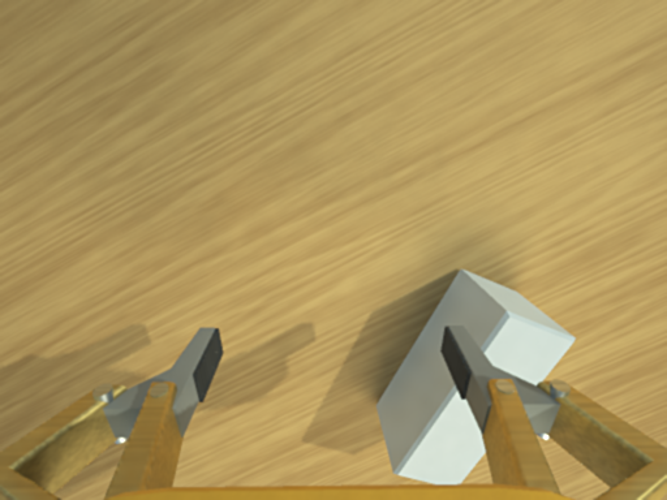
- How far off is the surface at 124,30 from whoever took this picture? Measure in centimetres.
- 11.9 centimetres
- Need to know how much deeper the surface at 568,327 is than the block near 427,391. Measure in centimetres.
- 3.1 centimetres
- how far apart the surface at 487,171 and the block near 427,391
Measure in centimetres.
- 10.4 centimetres
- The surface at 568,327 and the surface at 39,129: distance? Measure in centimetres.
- 26.7 centimetres
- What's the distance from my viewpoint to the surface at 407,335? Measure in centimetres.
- 17.6 centimetres
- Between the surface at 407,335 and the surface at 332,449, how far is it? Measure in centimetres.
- 9.1 centimetres
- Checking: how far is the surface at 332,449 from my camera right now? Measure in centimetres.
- 20.2 centimetres
